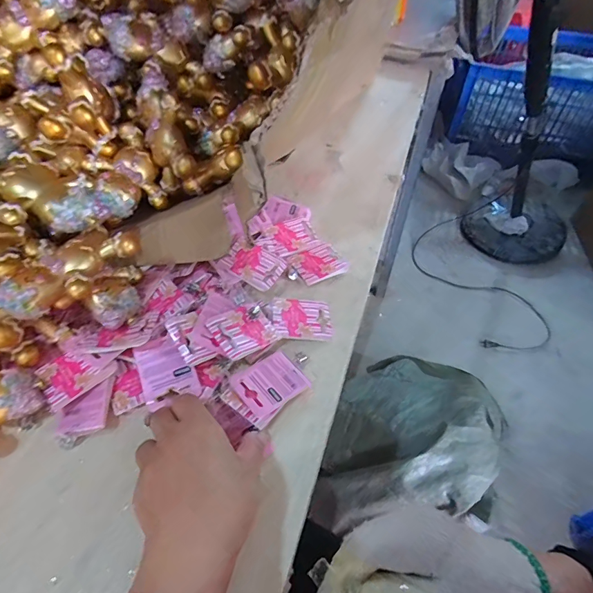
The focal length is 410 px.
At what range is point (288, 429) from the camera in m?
0.357

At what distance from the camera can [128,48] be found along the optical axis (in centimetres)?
44.2

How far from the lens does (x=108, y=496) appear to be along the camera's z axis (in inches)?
12.49

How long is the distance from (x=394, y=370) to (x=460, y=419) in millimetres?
273

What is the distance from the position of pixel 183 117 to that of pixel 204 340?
26.9 centimetres

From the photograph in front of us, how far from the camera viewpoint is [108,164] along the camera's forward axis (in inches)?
16.78

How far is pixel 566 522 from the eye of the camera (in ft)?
3.726

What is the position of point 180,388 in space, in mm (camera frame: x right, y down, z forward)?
(-101, 80, 354)

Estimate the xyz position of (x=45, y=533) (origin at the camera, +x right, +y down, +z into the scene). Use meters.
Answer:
(-0.183, 0.173, 0.300)

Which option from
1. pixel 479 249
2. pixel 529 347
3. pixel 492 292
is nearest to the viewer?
pixel 529 347

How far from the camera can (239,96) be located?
51.9 cm

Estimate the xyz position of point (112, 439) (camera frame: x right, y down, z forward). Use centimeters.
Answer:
(-15.3, 11.9, 34.0)

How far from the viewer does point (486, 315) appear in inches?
63.75

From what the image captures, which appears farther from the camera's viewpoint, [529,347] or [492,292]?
[492,292]

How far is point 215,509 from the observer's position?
0.240 metres

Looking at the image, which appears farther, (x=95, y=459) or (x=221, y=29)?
(x=221, y=29)

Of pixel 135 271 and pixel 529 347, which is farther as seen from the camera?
pixel 529 347

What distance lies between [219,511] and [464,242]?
81.05 inches

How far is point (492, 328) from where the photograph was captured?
62.03 inches

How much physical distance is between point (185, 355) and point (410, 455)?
0.574 metres

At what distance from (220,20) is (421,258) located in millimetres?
1571

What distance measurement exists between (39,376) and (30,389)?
0.061ft

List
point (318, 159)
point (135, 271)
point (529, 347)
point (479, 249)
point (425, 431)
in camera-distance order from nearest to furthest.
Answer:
point (135, 271)
point (318, 159)
point (425, 431)
point (529, 347)
point (479, 249)
